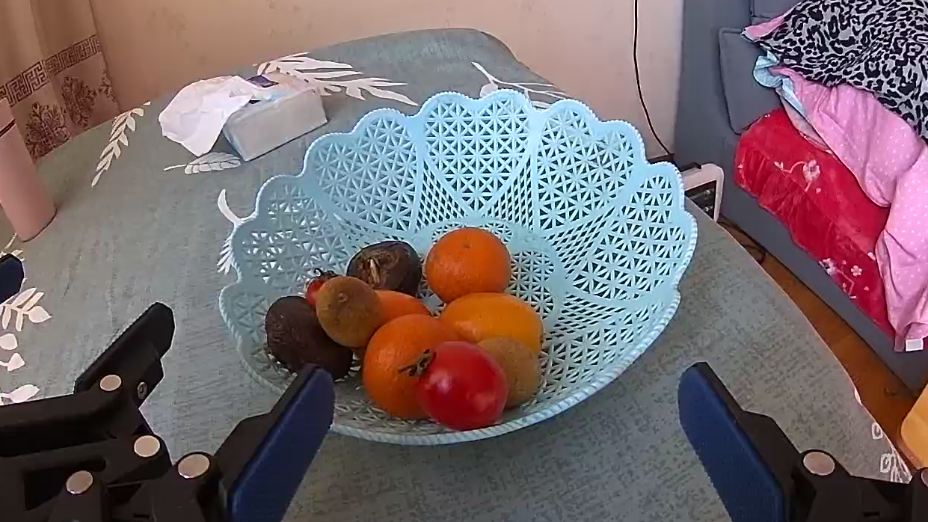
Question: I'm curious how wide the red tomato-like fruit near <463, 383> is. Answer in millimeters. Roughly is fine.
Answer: 27 millimeters.

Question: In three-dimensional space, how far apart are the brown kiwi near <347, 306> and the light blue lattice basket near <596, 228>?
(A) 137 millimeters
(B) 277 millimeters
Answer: A

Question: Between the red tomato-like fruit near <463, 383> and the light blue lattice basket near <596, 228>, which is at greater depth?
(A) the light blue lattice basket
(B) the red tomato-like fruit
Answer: A

